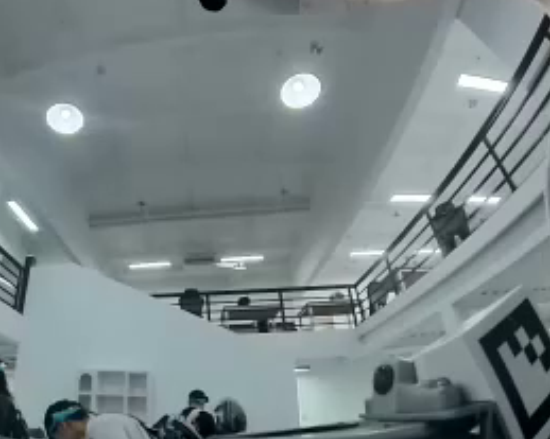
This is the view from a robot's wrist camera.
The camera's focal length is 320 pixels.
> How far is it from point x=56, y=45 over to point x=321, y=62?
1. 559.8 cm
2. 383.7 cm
2
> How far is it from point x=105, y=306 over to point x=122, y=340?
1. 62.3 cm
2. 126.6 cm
1
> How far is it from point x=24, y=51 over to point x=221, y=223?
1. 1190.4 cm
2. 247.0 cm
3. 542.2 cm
3
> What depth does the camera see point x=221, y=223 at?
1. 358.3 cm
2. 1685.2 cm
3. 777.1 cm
3
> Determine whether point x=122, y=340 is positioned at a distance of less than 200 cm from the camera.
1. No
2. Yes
1
